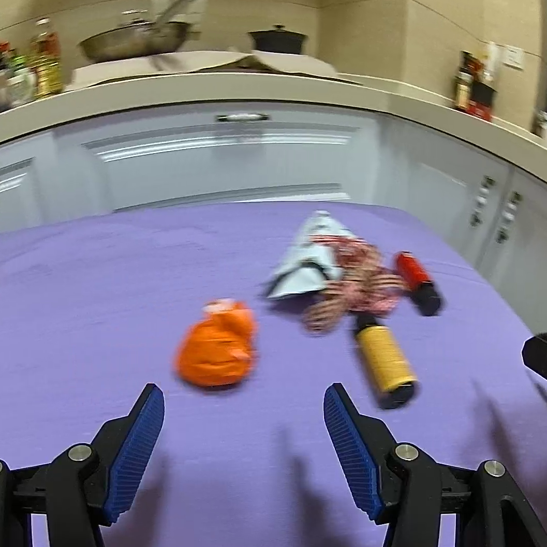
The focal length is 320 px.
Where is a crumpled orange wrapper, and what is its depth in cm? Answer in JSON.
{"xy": [217, 352], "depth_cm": 16.8}
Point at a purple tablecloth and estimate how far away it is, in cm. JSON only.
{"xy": [37, 313], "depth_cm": 23.0}
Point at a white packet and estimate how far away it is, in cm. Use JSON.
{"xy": [309, 261], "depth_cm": 22.8}
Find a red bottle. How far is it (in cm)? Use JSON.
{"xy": [417, 282], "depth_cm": 23.7}
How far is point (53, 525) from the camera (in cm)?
4.7
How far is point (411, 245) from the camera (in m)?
0.323
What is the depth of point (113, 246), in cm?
31.0
